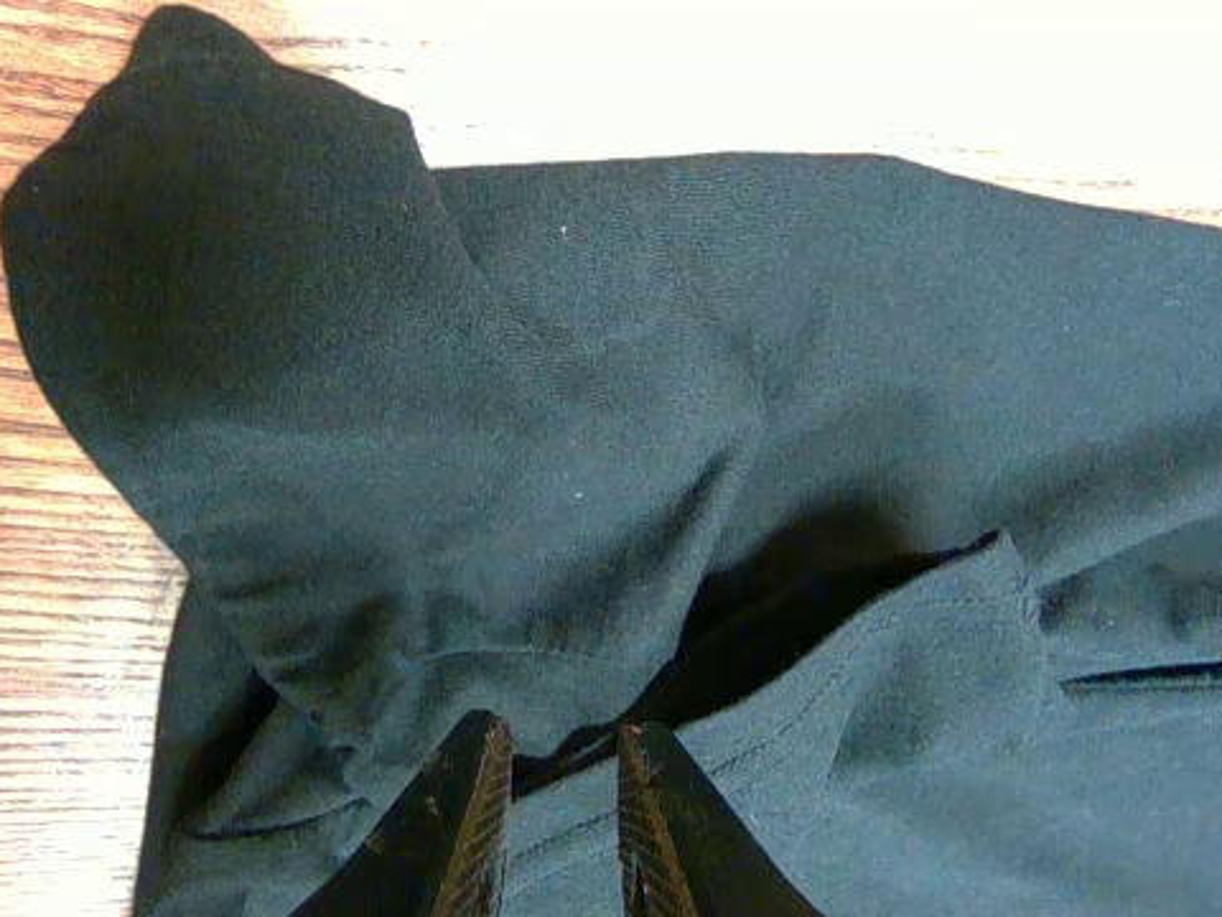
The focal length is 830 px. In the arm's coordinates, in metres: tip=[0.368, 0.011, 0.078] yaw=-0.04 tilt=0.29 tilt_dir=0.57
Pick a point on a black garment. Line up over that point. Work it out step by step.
Black garment: pixel (520, 411)
Spot straight below the gripper: (475, 518)
Offset right in the image ≈ 0.009 m
Offset up in the image ≈ 0.022 m
Image right, in the arm's axes = (cos(yaw), sin(yaw)) = (cos(-0.04), sin(-0.04)) = (0.999, -0.040)
Image up, in the arm's axes = (-sin(yaw), cos(yaw)) = (0.040, 0.999)
Move = offset right × image right + offset up × image up = 0.009 × (0.999, -0.040) + 0.022 × (0.040, 0.999) = (0.010, 0.022) m
New position = tip + move = (0.368, 0.011) + (0.010, 0.022) = (0.378, 0.033) m
Distance to move = √(0.010² + 0.022²) = 0.024 m
Lined up before the move (within 0.02 m)? 0.024 ≥ 0.02, so no
